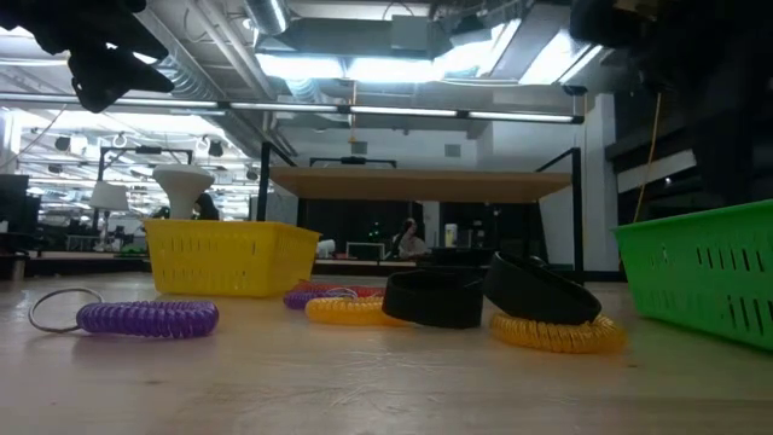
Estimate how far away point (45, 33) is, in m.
0.332
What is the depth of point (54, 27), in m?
0.342
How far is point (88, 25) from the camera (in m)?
0.312
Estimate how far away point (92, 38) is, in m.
0.358
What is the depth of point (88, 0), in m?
0.318
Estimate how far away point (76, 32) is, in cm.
36.4
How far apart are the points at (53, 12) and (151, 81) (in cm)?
8.7
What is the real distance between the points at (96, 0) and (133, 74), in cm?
6.1
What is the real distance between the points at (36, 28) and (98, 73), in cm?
5.0
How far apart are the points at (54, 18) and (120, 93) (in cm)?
9.2
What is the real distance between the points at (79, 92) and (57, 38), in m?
0.051
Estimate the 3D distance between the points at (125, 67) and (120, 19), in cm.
5.4
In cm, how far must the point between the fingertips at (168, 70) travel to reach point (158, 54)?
2.2
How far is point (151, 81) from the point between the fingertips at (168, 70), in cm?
2.4
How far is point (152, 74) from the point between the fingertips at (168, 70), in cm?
2.7
